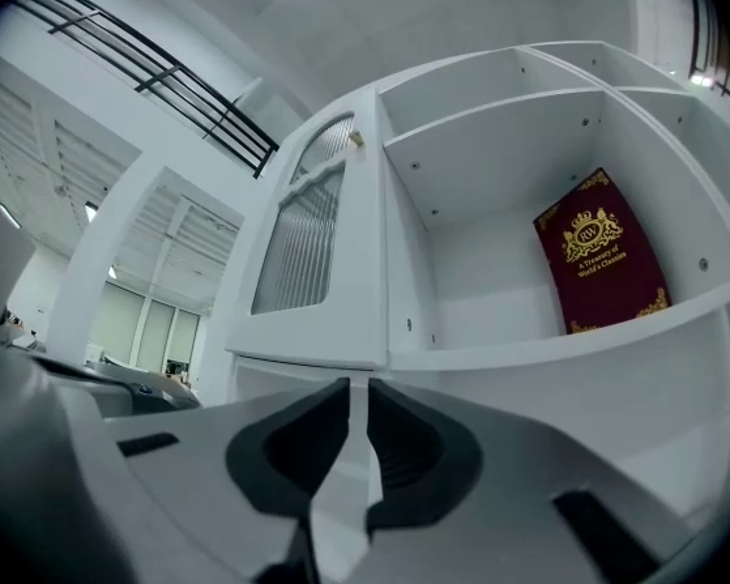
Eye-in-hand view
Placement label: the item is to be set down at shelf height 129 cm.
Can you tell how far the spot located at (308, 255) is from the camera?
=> 270mm.
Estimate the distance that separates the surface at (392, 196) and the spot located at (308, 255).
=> 146mm.
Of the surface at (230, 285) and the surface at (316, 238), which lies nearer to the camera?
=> The surface at (316, 238).
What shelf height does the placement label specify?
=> 129 cm
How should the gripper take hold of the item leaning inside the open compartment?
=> It should grasp the item gently by an exposed edge and draw it out without scraping the shelf walls.
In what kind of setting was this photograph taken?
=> The photograph was taken indoors, in front of a white cabinet with open shelves.
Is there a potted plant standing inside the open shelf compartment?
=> No, there is no potted plant inside the open shelf compartment.
